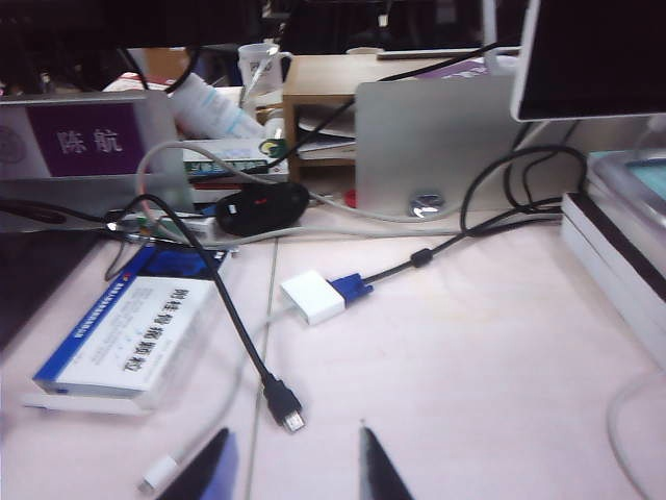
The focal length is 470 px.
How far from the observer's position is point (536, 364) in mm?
390

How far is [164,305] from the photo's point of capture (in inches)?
16.99

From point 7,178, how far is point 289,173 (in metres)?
0.33

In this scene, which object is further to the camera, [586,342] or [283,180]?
[283,180]

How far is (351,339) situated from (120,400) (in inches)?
7.41

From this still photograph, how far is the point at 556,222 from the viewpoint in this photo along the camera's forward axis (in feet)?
1.87

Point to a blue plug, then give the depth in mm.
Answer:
(352, 288), 459 mm

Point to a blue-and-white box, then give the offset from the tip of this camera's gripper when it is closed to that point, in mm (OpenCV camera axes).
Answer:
(130,333), offset (-170, 32, 307)

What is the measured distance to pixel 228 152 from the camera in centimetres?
60.4

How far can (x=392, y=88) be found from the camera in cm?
51.2

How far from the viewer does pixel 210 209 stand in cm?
58.5

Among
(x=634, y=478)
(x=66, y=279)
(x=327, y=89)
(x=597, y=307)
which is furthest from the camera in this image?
(x=327, y=89)

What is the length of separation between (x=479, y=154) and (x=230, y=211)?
0.30 m

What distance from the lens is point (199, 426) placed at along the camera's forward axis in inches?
13.83

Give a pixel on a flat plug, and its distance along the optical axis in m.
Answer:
(283,400), 0.351 m

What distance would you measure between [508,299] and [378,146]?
0.741 ft

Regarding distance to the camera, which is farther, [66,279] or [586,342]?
[66,279]

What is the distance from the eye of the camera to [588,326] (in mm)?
424

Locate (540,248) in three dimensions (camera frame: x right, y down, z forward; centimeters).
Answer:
(22.1, -0.3, 52.7)

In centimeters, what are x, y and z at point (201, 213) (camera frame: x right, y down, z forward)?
(-17.1, -4.7, 57.7)
